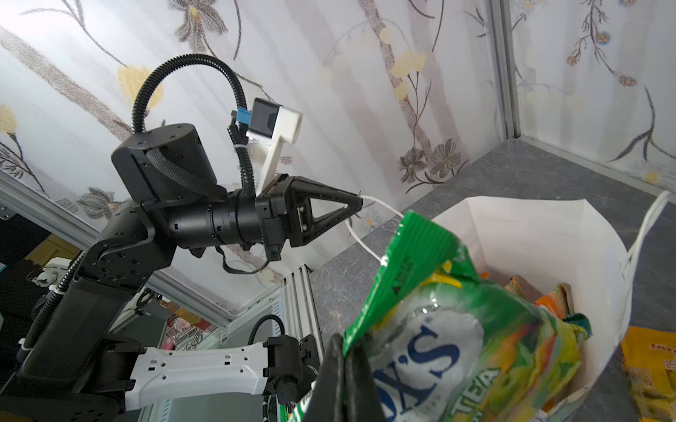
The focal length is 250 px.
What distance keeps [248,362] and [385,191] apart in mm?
509

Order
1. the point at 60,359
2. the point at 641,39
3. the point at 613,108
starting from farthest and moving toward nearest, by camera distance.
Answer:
1. the point at 613,108
2. the point at 641,39
3. the point at 60,359

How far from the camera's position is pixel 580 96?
20.51 inches

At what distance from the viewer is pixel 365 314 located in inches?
3.22

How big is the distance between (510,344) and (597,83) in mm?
643

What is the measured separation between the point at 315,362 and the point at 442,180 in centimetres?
57.7

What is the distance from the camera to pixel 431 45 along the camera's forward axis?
57.2 centimetres

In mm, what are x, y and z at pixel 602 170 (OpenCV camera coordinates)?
(562, -81, 532)

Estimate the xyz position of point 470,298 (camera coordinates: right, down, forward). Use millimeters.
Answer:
(46, 29, 90)

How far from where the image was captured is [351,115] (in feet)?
2.002

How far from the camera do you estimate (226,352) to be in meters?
0.441

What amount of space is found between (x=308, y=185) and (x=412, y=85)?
1.538 feet

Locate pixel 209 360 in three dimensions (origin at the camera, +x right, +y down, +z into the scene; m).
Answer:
(-0.209, 0.226, 0.421)

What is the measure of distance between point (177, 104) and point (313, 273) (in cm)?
51.9

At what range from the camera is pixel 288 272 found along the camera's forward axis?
80.8 cm

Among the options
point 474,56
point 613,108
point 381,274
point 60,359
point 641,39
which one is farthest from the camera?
point 474,56

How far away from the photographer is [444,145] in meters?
0.710

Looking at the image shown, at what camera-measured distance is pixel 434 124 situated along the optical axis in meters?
0.672

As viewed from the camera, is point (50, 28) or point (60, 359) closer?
point (60, 359)

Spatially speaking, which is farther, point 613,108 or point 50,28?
point 613,108

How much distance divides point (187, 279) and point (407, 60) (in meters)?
0.784

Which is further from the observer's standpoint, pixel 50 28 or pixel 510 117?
pixel 510 117

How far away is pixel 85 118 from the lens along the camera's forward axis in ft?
1.602
